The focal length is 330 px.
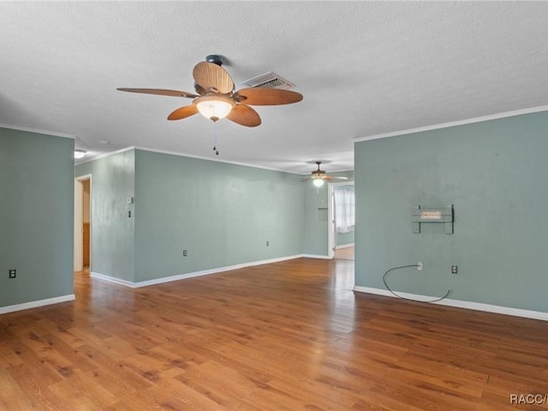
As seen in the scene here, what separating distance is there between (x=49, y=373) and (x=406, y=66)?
374 centimetres

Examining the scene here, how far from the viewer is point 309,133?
481 centimetres

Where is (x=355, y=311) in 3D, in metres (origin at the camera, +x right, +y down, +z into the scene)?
(1.03, 1.34, 4.19)

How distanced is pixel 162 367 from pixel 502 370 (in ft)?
8.84

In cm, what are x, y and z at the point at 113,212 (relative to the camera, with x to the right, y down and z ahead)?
(-301, 14, 617)

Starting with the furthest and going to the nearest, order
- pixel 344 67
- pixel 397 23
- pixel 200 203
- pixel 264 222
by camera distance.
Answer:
1. pixel 264 222
2. pixel 200 203
3. pixel 344 67
4. pixel 397 23

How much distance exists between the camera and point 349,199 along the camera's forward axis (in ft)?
38.6

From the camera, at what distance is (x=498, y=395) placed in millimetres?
2245

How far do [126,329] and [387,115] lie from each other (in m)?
3.87

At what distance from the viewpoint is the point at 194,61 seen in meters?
2.51

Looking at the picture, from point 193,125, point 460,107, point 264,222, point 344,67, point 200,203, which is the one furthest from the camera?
point 264,222

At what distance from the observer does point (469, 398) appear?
7.20ft

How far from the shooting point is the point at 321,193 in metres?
9.10

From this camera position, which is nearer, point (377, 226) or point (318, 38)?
point (318, 38)

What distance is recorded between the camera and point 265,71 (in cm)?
268

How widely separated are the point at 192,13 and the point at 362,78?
158cm

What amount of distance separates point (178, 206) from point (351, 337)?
165 inches

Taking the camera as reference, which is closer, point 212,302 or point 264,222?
point 212,302

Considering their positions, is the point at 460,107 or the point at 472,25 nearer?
the point at 472,25

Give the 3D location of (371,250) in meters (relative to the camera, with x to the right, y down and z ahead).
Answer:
(1.51, 0.69, 5.08)

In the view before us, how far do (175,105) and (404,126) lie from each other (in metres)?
3.04

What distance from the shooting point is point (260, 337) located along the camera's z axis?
131 inches

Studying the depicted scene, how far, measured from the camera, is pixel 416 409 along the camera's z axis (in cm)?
209
